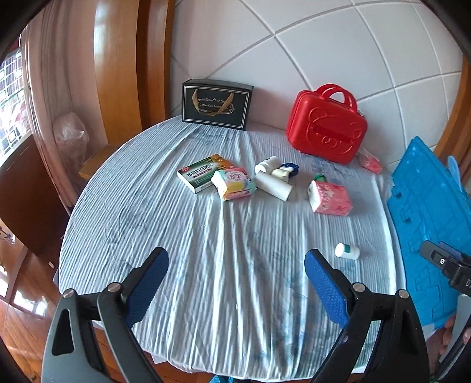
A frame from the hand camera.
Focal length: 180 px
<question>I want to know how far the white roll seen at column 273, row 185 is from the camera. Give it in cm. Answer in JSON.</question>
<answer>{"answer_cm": 45.9}</answer>
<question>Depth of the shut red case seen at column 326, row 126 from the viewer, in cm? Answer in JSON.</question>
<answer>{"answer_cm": 54.6}</answer>
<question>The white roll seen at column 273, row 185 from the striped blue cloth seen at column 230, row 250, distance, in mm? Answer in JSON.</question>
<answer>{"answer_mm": 203}</answer>
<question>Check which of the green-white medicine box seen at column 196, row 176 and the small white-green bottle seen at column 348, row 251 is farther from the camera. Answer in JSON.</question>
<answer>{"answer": "green-white medicine box"}</answer>
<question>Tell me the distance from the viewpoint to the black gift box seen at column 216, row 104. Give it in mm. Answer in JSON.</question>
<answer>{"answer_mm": 640}</answer>
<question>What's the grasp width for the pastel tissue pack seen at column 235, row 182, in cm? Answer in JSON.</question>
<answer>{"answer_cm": 8.8}</answer>
